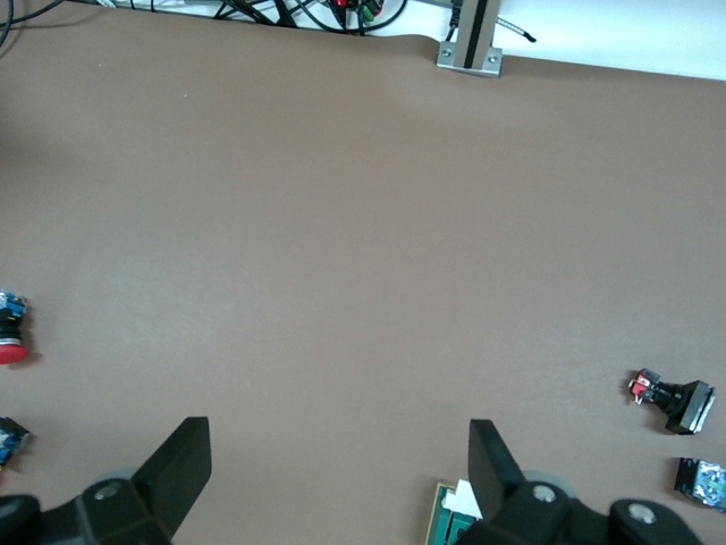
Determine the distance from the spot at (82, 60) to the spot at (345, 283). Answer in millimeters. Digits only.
490
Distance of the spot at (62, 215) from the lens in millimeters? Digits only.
537
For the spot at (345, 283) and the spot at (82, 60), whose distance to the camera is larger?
spot at (82, 60)
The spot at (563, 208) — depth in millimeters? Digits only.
504
